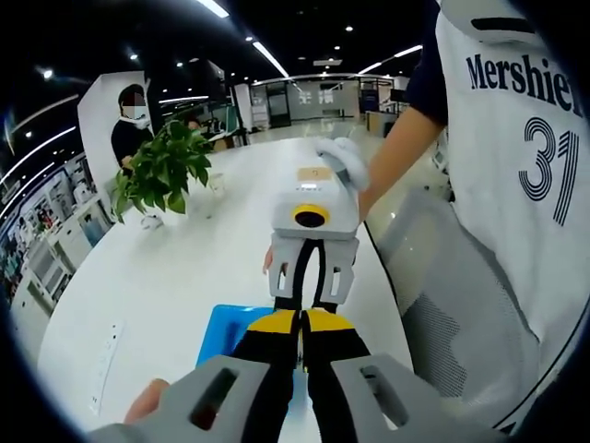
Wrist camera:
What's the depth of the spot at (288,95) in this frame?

5.15 m from the camera.

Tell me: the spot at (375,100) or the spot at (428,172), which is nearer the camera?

The nearer one is the spot at (428,172).

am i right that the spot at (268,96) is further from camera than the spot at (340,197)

yes

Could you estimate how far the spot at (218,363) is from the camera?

0.05 m from the camera.

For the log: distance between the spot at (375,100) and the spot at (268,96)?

About 3.36 m.

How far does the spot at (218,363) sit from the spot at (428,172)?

They're about 3.25 m apart.

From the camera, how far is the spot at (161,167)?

Roughly 0.42 m.

